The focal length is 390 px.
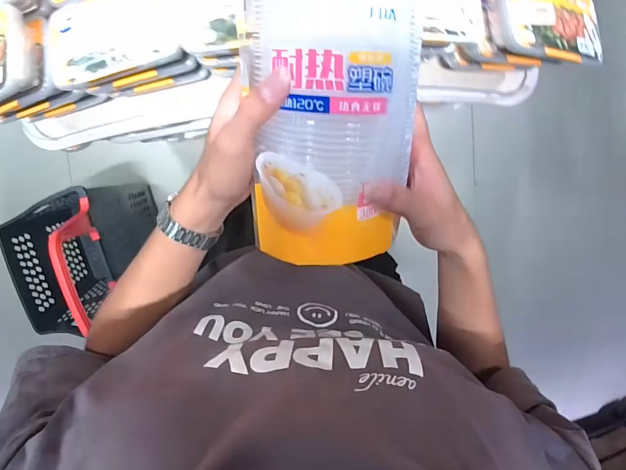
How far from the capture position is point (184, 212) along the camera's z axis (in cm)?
29.9

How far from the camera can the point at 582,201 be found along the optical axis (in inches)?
77.04

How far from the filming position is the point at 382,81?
0.221 meters

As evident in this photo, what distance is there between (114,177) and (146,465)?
1606mm

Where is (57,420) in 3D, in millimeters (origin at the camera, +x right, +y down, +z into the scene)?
(-155, 109, 178)

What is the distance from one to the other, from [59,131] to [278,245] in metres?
0.621

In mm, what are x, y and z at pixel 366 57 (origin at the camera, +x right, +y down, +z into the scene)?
(32, -104, 209)

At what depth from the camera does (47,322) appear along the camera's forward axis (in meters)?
1.111

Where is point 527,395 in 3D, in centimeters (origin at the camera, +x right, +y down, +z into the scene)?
(20.4, 14.2, 30.0)

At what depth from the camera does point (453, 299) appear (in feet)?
1.206

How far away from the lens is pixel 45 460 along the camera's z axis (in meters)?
0.150

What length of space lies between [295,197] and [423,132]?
0.120 meters

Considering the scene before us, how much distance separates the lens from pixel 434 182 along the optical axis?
0.291m

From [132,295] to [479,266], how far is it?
324 mm

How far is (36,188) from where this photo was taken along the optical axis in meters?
1.657

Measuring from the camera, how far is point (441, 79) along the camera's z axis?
25.61 inches
